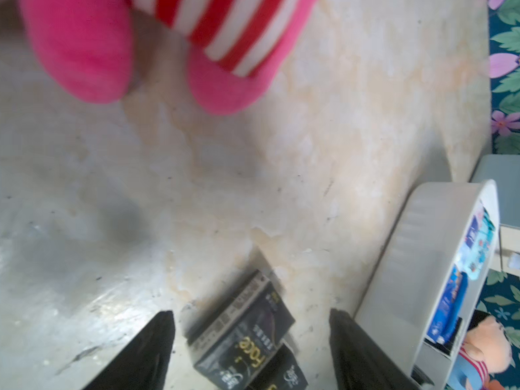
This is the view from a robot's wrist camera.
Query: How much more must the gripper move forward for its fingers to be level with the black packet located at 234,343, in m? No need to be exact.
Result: 0.02
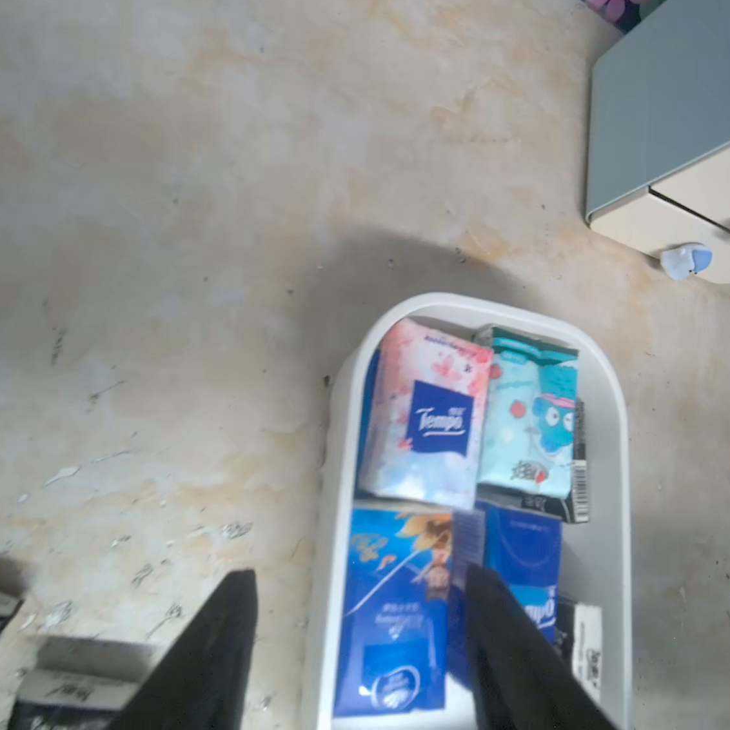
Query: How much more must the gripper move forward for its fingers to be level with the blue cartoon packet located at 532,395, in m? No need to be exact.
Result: 0.12
